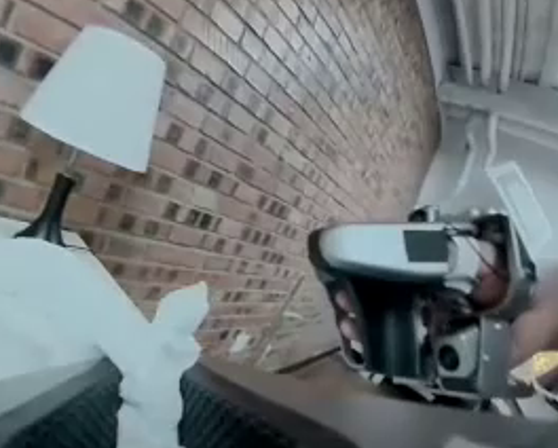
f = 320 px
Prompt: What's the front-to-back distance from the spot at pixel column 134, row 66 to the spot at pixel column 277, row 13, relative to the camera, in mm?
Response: The spot at pixel column 277, row 13 is 457 mm farther back.

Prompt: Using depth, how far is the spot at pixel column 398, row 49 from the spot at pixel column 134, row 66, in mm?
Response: 1663 mm or so.

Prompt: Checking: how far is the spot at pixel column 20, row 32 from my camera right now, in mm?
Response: It's about 345 mm away.

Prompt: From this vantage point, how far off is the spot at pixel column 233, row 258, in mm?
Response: That's 1110 mm.

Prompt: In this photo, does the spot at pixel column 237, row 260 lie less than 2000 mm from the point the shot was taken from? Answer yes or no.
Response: yes

